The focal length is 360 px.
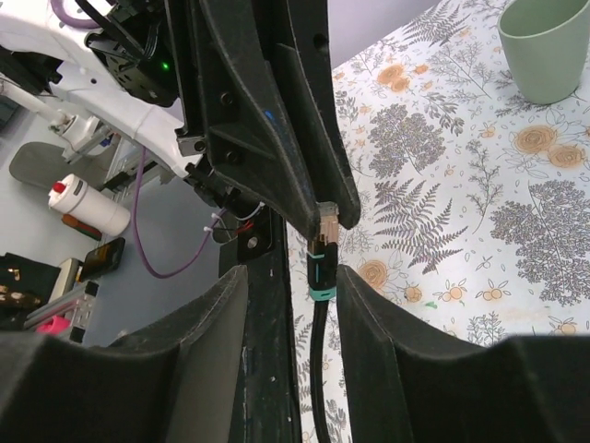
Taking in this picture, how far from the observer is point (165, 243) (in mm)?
747

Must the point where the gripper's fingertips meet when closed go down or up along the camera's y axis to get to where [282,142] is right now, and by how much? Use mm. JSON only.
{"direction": "up", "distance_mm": 51}

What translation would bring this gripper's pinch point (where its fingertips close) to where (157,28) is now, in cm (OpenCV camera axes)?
(-9.7, -16.0, 10.6)

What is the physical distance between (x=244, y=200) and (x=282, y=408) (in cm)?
30.7

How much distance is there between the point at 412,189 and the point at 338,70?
36.0 cm

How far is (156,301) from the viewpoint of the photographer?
2.158ft

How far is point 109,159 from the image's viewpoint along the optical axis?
126.2 centimetres

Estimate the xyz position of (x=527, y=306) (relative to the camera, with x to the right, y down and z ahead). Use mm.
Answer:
(210, 73, 324)

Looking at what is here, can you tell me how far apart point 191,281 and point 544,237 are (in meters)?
0.515

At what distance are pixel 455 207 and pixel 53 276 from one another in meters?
2.015

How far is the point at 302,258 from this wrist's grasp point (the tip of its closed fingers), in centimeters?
35.9

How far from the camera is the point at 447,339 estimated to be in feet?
0.251

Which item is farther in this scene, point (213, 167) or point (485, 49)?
point (485, 49)

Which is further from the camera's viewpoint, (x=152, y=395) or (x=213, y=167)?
(x=213, y=167)

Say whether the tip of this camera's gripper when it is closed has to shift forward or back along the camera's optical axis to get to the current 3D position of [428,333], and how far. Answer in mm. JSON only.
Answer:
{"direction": "back", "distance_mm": 69}

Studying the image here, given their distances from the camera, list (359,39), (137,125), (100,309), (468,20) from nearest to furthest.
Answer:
(137,125) < (468,20) < (359,39) < (100,309)

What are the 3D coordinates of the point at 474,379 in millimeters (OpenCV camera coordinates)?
(20, 17, 40)

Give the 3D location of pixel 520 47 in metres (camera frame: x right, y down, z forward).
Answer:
(0.225, -0.178, 0.357)

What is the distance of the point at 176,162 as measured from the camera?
1.623ft

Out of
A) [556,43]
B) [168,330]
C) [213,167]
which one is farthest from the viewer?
[556,43]

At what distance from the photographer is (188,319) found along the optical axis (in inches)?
3.45

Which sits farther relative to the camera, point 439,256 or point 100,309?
point 100,309

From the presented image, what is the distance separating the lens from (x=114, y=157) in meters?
1.148

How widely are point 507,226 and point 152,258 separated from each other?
0.638 m

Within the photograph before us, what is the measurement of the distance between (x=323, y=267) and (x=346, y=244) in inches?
12.95

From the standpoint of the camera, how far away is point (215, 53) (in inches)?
6.27

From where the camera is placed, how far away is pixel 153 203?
0.874 m
